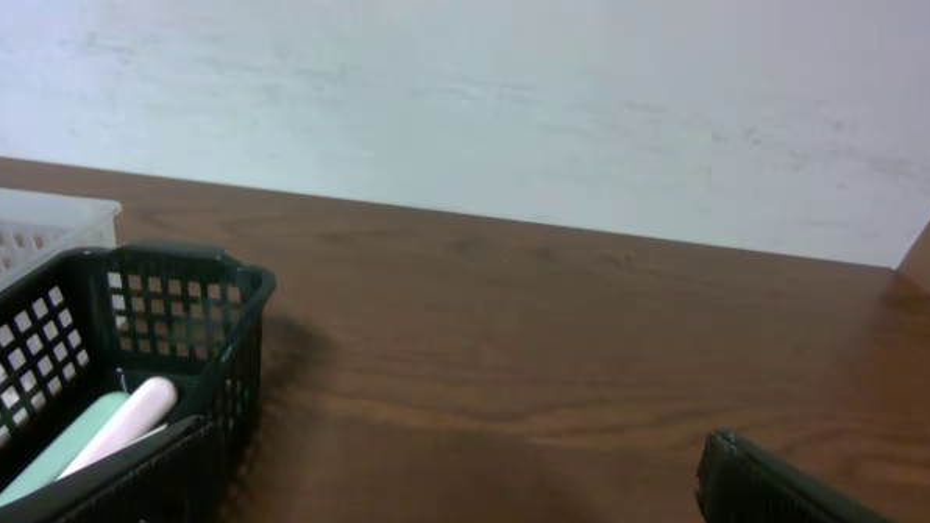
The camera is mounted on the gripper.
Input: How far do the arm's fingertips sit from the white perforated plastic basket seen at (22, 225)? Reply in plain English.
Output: Straight-line range from the fingertips to the white perforated plastic basket: 0.388 meters.
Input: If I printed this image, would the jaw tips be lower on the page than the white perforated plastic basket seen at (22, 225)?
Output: Yes.
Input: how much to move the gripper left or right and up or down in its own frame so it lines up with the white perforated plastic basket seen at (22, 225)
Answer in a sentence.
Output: The sideways and vertical offset from the gripper's axis to the white perforated plastic basket seen at (22, 225) is 0.296 meters left and 0.037 meters down.
